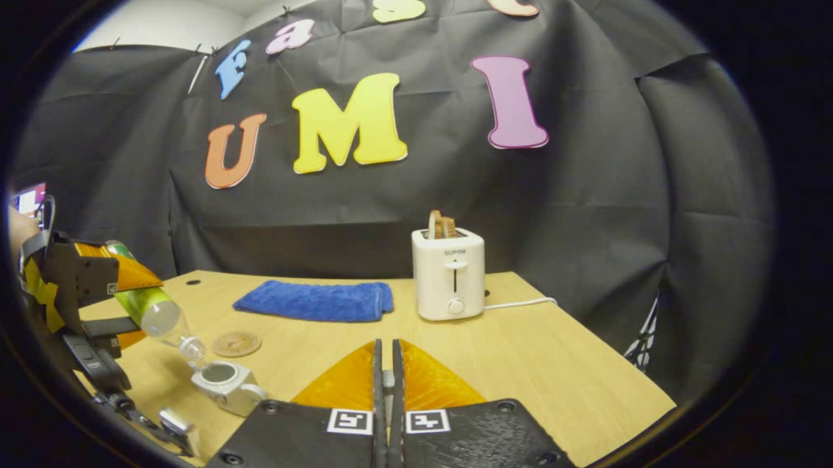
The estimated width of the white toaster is 4.9 inches.
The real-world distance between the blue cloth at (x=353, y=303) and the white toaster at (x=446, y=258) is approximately 9.1 inches.
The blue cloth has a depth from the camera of 20.1 inches.
